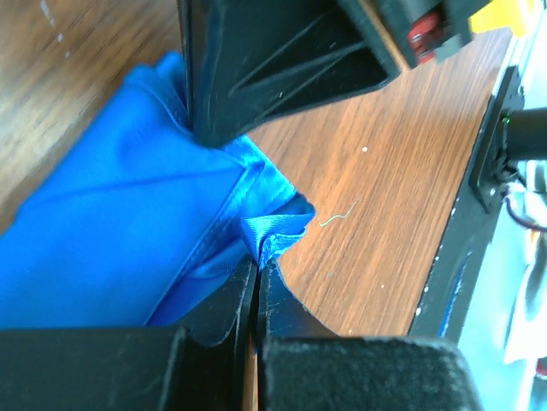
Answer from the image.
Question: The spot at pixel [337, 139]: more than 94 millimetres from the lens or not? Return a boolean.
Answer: true

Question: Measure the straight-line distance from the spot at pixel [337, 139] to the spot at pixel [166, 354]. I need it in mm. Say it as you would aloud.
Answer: two hundred millimetres

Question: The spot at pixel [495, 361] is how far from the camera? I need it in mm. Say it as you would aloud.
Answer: four hundred ninety-seven millimetres

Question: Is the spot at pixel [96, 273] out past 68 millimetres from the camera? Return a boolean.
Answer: true

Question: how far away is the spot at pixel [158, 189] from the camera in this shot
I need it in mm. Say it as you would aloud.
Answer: one hundred thirty-two millimetres

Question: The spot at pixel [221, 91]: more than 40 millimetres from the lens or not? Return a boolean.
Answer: true

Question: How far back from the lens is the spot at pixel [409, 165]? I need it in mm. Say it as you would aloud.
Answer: two hundred eighty-five millimetres

